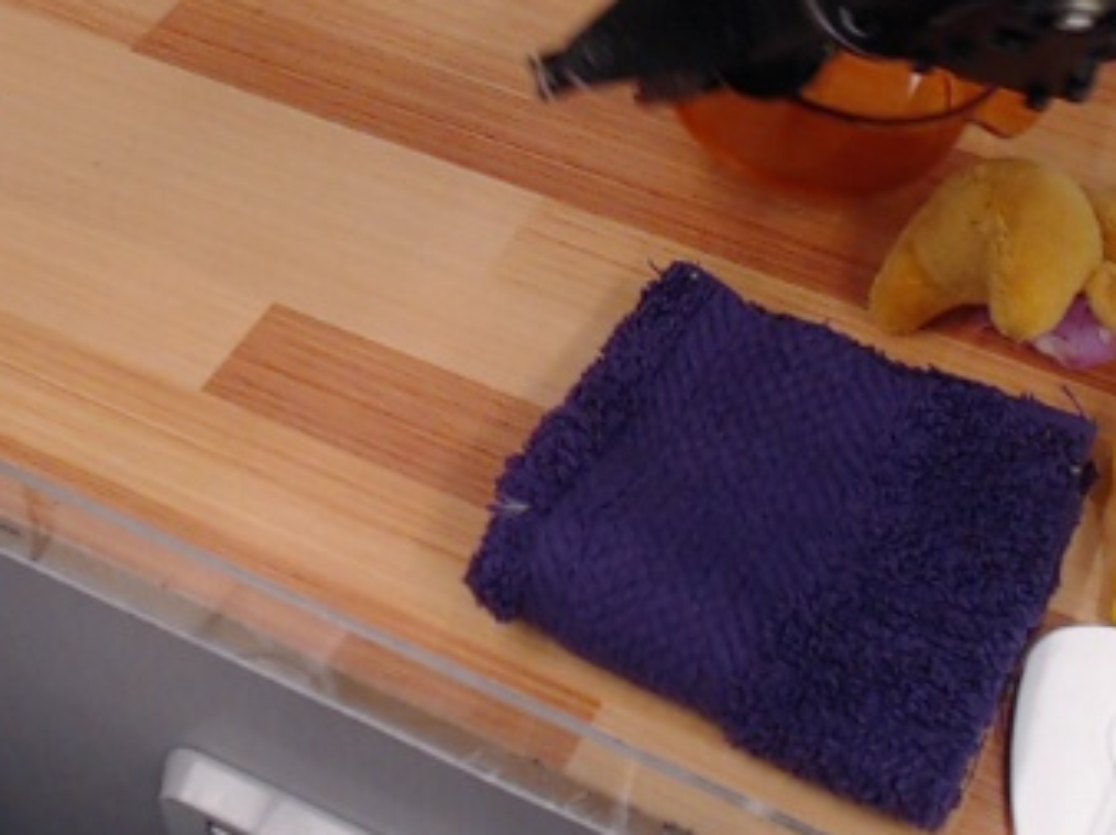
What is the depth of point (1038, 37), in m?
0.33
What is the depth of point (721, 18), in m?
0.41
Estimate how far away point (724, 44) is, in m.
0.41
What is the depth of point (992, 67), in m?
0.36
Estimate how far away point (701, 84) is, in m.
0.43
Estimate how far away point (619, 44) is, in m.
0.41
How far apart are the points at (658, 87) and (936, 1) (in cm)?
10.5
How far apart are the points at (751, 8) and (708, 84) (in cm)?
2.4
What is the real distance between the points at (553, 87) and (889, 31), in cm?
8.2
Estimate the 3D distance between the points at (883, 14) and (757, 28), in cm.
4.6
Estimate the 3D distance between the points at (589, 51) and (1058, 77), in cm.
9.5
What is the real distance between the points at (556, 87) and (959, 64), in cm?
9.6
